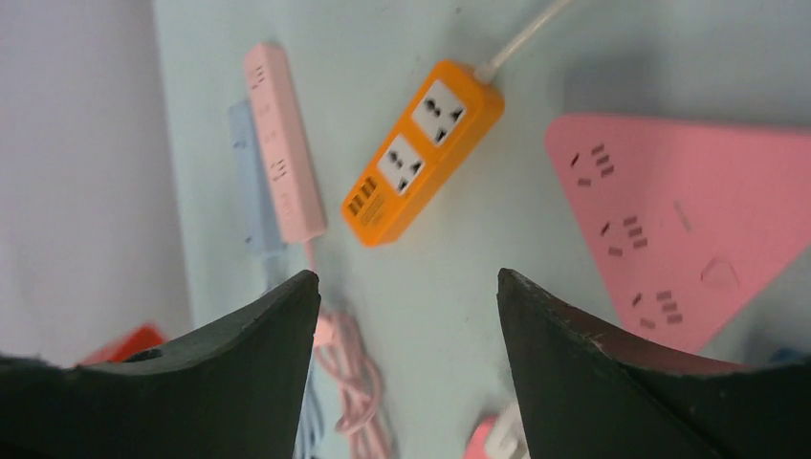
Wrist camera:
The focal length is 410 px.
- Is the pink power strip at x=279, y=129's width under 3cm?
A. No B. Yes
- A. No
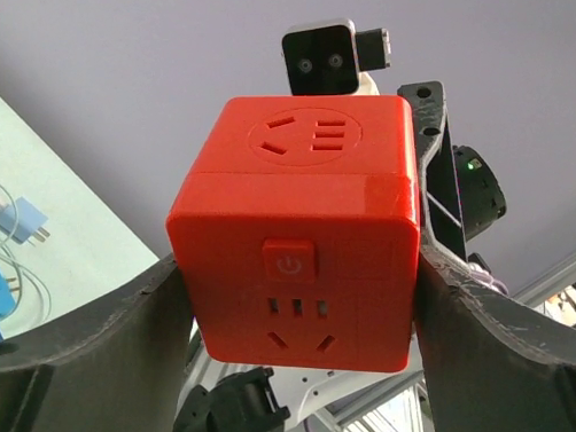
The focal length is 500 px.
- Is the red cube adapter at x=294, y=230's width under 9cm?
A. No B. Yes
- B. Yes
